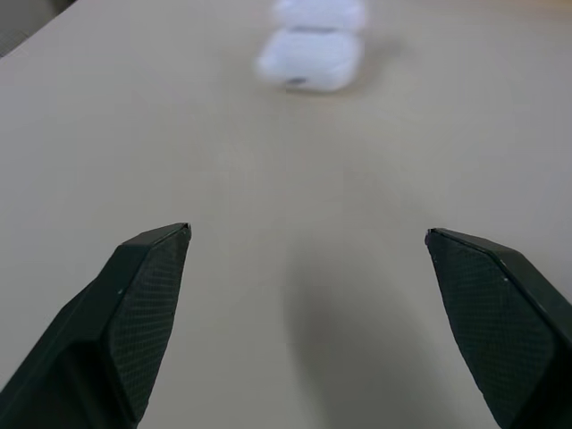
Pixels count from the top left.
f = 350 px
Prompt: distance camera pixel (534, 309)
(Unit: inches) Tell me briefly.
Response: Seen from the camera, pixel (534, 309) lies at a depth of 2.4 in.

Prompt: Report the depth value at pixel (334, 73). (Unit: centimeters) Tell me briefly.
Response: The range from the camera to pixel (334, 73) is 19.6 cm.

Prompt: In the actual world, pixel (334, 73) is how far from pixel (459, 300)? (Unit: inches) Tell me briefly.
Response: The distance of pixel (334, 73) from pixel (459, 300) is about 5.9 in.

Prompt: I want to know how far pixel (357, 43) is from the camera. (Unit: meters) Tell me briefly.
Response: Pixel (357, 43) sits 0.208 m from the camera.

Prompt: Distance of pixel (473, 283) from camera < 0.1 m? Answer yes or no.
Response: yes

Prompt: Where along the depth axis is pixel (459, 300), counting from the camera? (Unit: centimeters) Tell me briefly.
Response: The distance from the camera to pixel (459, 300) is 8.4 cm.

